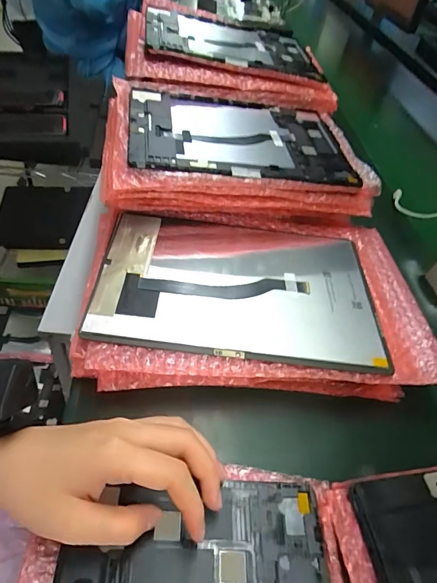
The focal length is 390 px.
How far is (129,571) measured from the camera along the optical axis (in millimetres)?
239

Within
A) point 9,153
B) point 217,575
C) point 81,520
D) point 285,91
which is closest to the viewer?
point 81,520

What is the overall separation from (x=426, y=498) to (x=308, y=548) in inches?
3.50

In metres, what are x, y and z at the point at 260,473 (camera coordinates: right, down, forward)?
(0.029, 0.128, 0.285)

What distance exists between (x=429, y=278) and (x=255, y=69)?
331 millimetres

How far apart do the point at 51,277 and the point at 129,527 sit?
929 millimetres

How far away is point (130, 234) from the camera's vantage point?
0.381m

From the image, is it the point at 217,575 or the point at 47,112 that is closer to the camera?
the point at 217,575

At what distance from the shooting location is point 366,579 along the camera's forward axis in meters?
0.247

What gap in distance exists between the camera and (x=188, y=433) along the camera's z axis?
0.830 feet

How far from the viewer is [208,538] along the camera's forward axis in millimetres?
255

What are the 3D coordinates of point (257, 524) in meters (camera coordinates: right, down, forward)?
(0.025, 0.150, 0.262)

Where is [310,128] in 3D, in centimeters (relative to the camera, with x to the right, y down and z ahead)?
(11.6, -20.5, 47.5)

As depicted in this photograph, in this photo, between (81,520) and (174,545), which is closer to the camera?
(81,520)

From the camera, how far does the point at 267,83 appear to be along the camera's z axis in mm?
487

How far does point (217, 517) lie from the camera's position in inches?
10.32

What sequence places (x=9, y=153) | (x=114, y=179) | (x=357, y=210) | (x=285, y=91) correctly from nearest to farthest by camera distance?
(x=114, y=179), (x=357, y=210), (x=285, y=91), (x=9, y=153)

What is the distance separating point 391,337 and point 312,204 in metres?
0.153

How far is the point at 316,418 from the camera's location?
0.346 m

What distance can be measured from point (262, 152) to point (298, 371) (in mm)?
239

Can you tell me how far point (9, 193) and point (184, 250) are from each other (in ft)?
3.325

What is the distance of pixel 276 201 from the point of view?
1.286ft

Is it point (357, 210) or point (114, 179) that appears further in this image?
point (357, 210)
